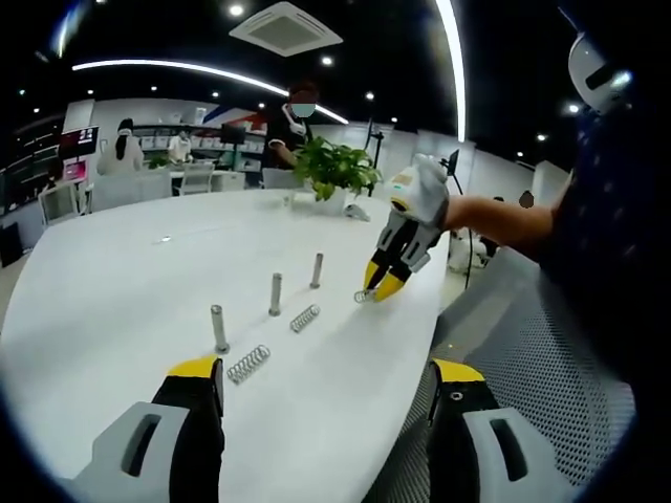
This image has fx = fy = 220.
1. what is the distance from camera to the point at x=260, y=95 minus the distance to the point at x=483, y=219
It's 386.2 cm farther away.
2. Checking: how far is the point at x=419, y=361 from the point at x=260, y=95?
About 600.6 cm, straight-line.
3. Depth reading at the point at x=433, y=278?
49.9 cm, roughly.
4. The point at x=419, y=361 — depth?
24.4 cm or so.
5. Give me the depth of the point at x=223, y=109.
Looks like 399.8 cm.
